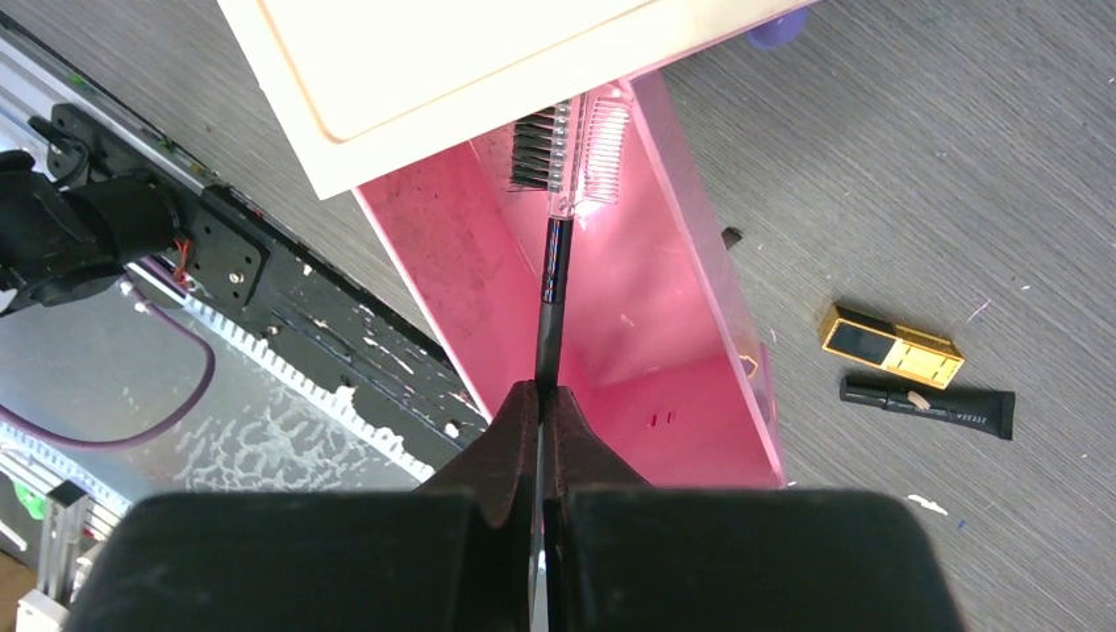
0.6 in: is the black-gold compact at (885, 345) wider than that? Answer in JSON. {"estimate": true}
